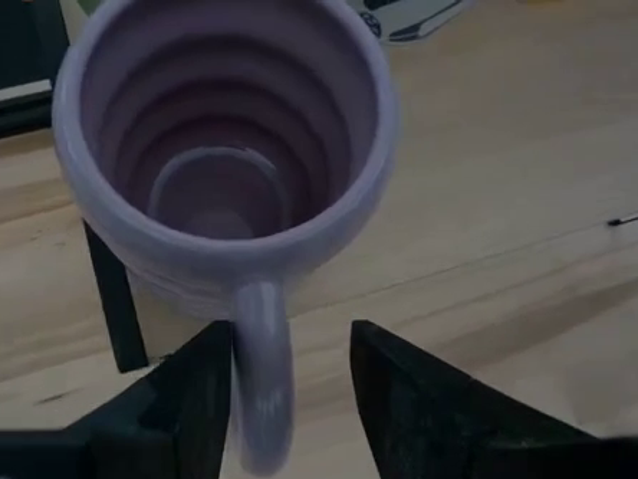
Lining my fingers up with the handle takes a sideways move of 0.3 in left.
